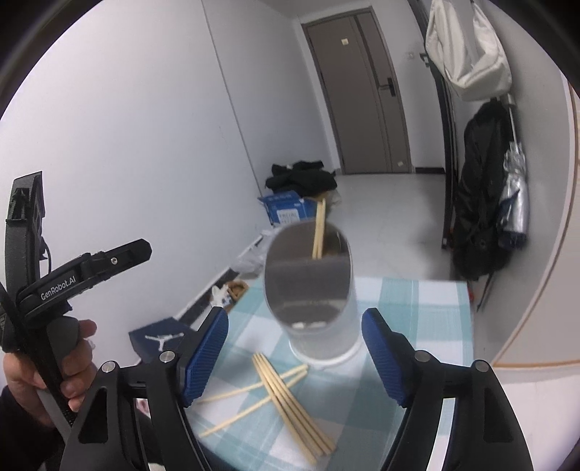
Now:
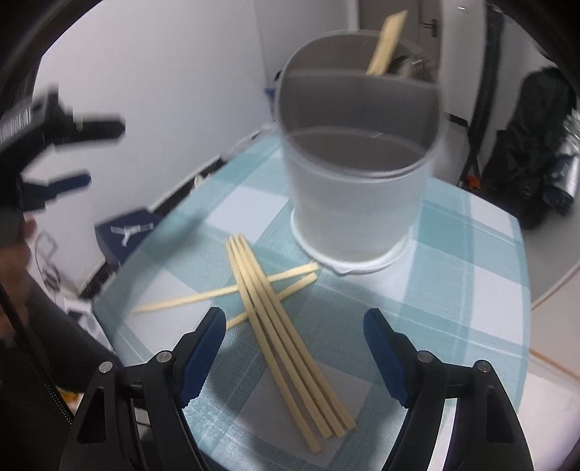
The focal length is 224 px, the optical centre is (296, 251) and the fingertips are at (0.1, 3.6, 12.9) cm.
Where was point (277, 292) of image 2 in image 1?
[286, 383]
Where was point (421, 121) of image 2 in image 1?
[344, 282]
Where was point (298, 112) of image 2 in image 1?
[277, 293]
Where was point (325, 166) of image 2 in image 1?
[298, 327]
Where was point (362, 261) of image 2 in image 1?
[334, 358]
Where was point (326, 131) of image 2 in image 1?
[293, 306]
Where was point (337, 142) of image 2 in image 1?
[299, 311]
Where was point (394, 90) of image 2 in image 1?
[327, 267]
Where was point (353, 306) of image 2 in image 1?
[331, 385]
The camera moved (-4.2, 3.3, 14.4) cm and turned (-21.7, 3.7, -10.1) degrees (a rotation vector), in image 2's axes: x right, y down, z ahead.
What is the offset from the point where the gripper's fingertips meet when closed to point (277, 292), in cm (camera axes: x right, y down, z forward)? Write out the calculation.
In image 1: (286, 383)
Lens distortion: too large to triangulate
Depth by eye ≈ 18.5 cm
Right of the camera = (x − centre x) × depth / focal length = (277 − 296) × 18.5 / 224 = -1.6 cm
Down from the camera = (y − centre y) × depth / focal length = (292 − 251) × 18.5 / 224 = 3.4 cm
Offset = (right, down, depth) − fingertips = (-1.6, 3.4, 18.5) − (0.1, 3.6, 12.9) = (-1.7, -0.2, 5.6) cm
Between the fingers? no
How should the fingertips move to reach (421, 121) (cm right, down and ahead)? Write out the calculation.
In image 1: (344, 282)
Lens distortion: too large to triangulate
Depth by eye ≈ 12.0 cm
Right of the camera ≈ 8.7 cm
Down from the camera ≈ -9.1 cm
Offset = (right, down, depth) − fingertips = (8.7, -9.1, 12.0) − (0.1, 3.6, 12.9) = (8.6, -12.7, -0.9) cm
Between the fingers? no
